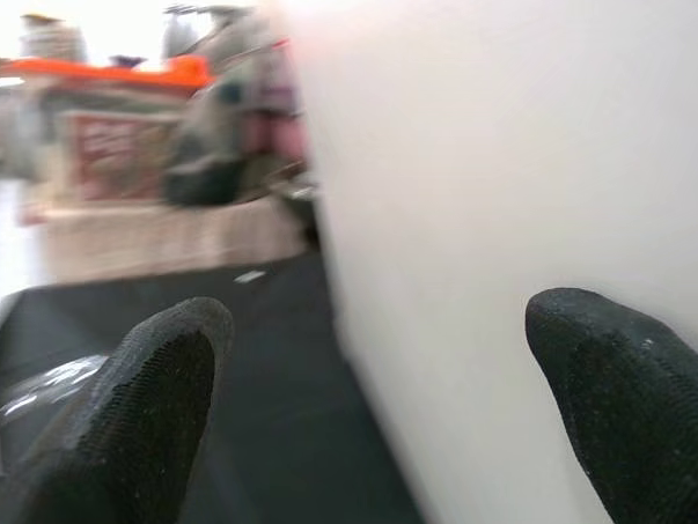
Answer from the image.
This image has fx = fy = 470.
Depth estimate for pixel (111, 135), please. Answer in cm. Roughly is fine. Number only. 92
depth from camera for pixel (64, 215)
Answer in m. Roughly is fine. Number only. 0.90
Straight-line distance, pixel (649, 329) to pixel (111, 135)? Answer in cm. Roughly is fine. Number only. 102
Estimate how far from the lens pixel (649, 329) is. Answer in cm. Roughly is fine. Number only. 7
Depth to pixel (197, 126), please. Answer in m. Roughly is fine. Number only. 0.99
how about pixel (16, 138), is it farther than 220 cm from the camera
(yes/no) no
